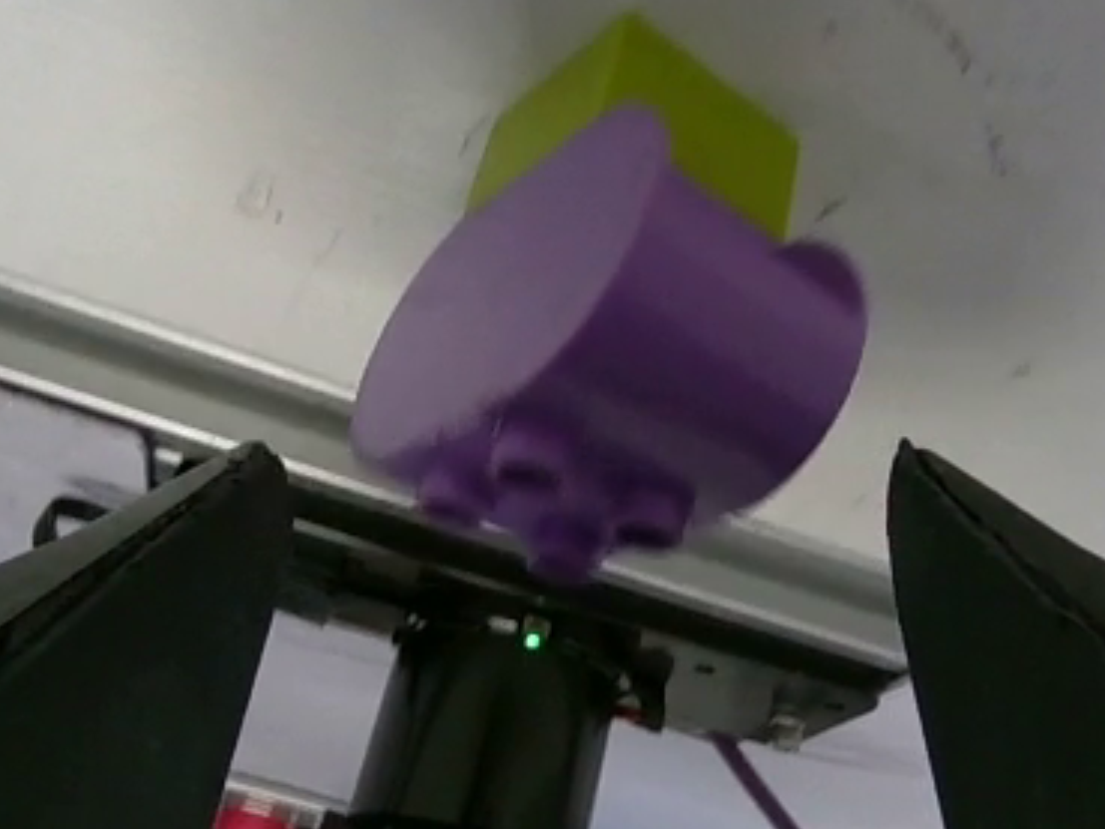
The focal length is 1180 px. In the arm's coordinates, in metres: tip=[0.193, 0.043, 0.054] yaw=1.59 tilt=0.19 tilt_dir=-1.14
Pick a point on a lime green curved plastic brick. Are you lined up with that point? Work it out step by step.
Lime green curved plastic brick: at (738, 154)
Going straight down, the gripper lands at: (653, 184)
Offset right in the image ~ 0.013 m
Offset up in the image ~ 0.022 m
Image right, in the arm's axes = (cos(yaw), sin(yaw)) = (cos(1.59), sin(1.59)) = (-0.019, 1.000)
Image up, in the arm's axes = (-sin(yaw), cos(yaw)) = (-1.000, -0.019)
Move = offset right * image right + offset up * image up = 0.013 * (-0.019, 1.000) + 0.022 * (-1.000, -0.019) = (-0.022, 0.013) m
Target = tip + move = (0.193, 0.043) + (-0.022, 0.013) = (0.171, 0.056) m
Distance to move = sqrt((-0.022)**2 + 0.013**2) = 0.026 m
Lined up (within 0.02 m)? 0.026 >= 0.02, so no
